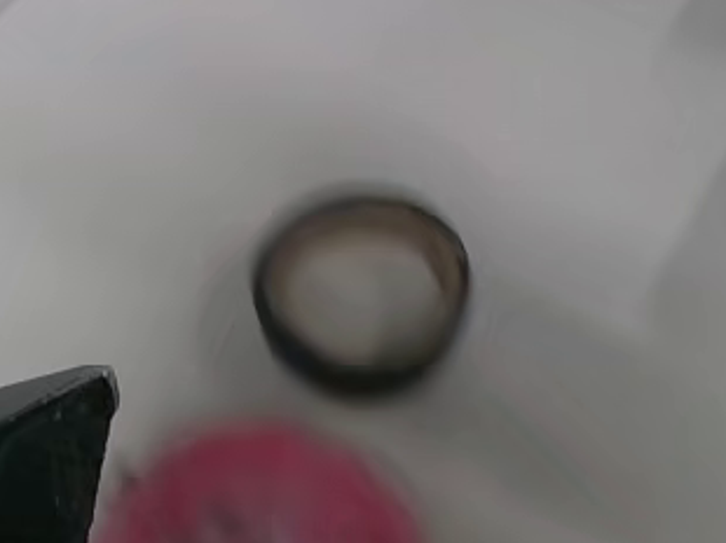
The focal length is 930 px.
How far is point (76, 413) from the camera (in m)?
0.092
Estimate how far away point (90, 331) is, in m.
0.181
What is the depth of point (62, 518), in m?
0.086
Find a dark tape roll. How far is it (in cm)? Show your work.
Position in the image: (343, 221)
Opposite edges: (254, 296), (469, 296)
Size in the image = 469 − 254 = 215 px
Physical size ≈ 4.2 cm
Distance = focal length × physical size ÷ size in the image = 930 × 4.2 ÷ 215 = 18.2 cm
